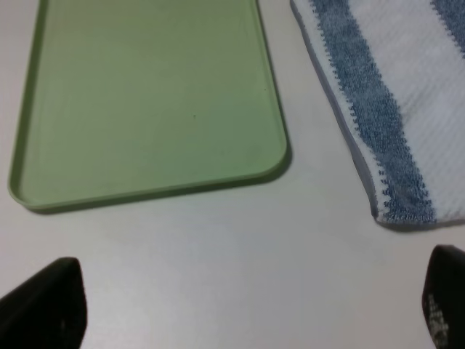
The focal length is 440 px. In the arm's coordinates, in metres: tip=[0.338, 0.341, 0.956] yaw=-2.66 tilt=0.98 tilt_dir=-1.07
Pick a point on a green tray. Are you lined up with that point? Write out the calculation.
Green tray: pixel (150, 98)
Where the gripper would land, going straight down: below the image
Gap right in the image ~ -0.100 m
Gap up in the image ~ 0.284 m
Image right, in the arm's axes = (cos(yaw), sin(yaw)) = (cos(-2.66), sin(-2.66)) = (-0.886, -0.463)
Image up, in the arm's axes = (-sin(yaw), cos(yaw)) = (0.463, -0.886)
Move = gap right * image right + gap up * image up = -0.100 * (-0.886, -0.463) + 0.284 * (0.463, -0.886) = (0.220, -0.205) m
Goal = tip + move = (0.338, 0.341) + (0.220, -0.205) = (0.558, 0.136) m
Length of the move = sqrt(0.220**2 + (-0.205)**2) = 0.301 m
Lined up (within 0.02 m)? 0.301 >= 0.02, so no
